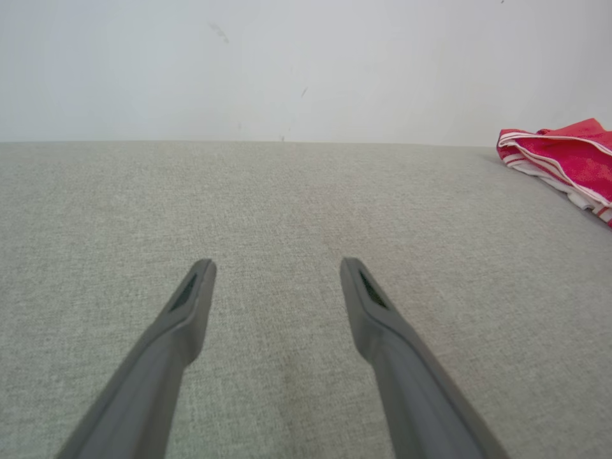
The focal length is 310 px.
Which of the two, the spot at [72, 265] or the spot at [40, 170], is further from the camera?

spot at [40, 170]

Say which is nearer to the lens: the spot at [37, 246] or the spot at [394, 338].

spot at [394, 338]

What depth would a depth sensor at the camera report for the spot at [248, 169]? Answer in cm. Number only.

27.0

which is deeper the spot at [138, 268] or the spot at [551, 176]

spot at [551, 176]

